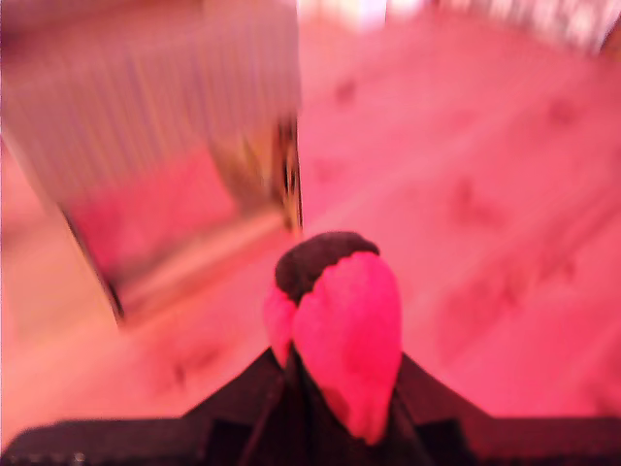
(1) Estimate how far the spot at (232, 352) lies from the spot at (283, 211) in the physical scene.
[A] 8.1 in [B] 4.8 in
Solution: B
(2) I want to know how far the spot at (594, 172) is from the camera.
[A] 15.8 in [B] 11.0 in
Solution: A
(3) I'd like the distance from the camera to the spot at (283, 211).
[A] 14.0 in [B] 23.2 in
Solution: A
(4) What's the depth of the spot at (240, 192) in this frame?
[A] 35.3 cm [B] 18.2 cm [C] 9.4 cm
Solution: A
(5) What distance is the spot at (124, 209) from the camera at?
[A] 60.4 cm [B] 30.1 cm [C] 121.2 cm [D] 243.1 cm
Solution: B
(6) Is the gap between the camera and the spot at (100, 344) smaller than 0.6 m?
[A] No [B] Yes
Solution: B
